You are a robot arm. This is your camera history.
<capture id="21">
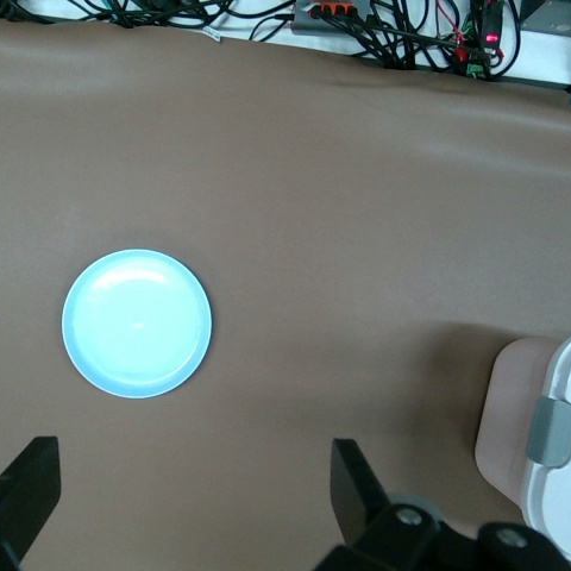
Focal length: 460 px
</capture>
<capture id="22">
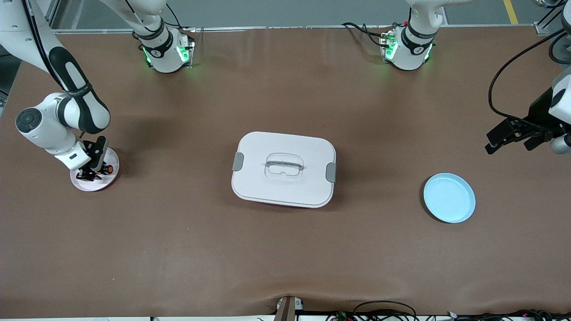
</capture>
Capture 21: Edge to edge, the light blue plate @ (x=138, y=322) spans 0.188m.
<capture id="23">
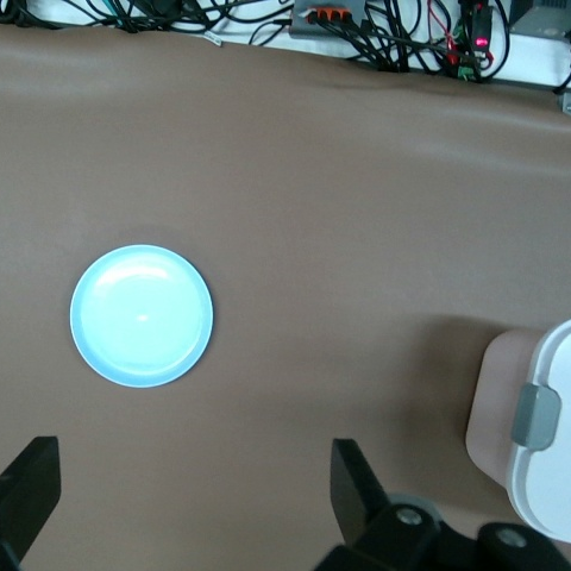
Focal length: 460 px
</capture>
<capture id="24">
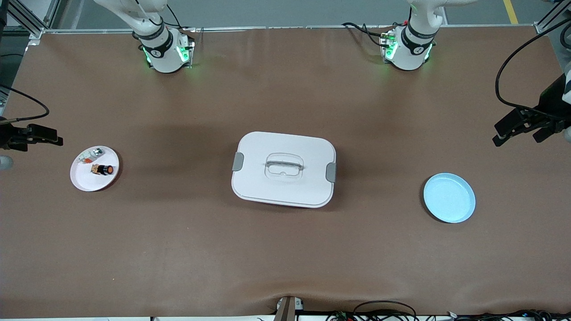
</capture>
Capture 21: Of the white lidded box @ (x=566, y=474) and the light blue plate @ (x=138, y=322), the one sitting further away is the light blue plate.
